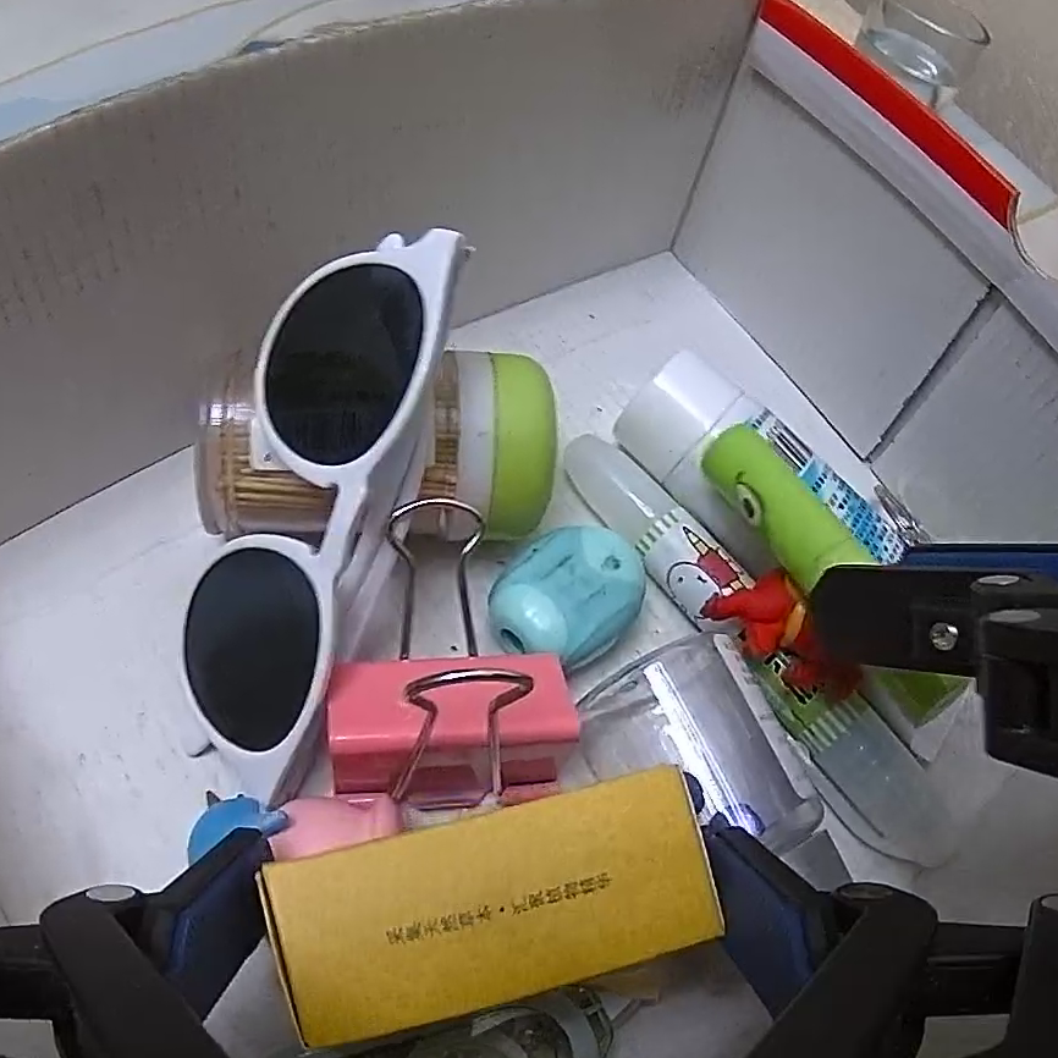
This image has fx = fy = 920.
When the box at [134, 216] is dragged toward the photo's centre, which side of it leads, left or right?
[A] right
[B] left
A
In a swap of the green cap at [501, 436] and the white tube, is the green cap at [501, 436]'s trip across the image toward the left or right?
[A] right
[B] left
A
Sorting the green cap at [501, 436] and the white tube by pixel x in descending order, which comes first, the green cap at [501, 436] or the white tube?
[A] the green cap
[B] the white tube
B
